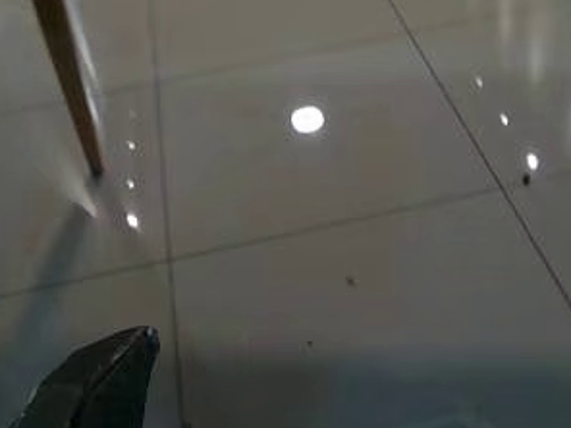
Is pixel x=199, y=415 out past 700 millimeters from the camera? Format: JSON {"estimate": true}
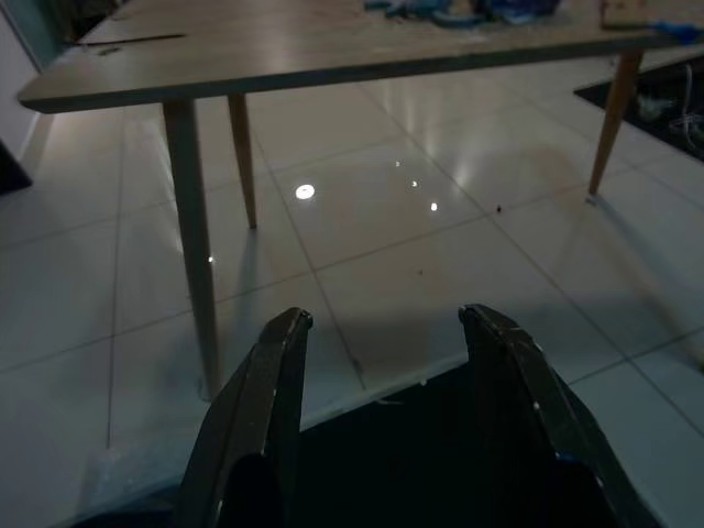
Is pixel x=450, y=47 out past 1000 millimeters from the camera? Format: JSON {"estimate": false}
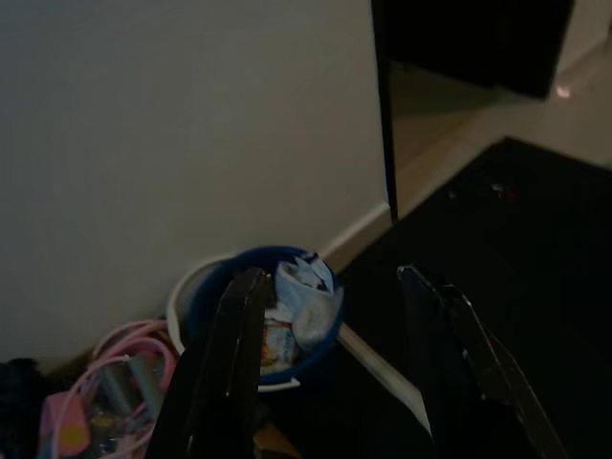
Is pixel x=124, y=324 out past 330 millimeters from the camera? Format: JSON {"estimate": true}
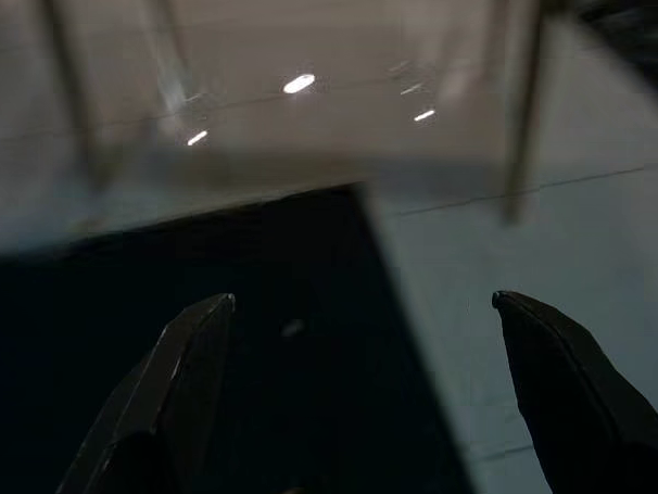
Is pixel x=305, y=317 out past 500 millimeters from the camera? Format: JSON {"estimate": true}
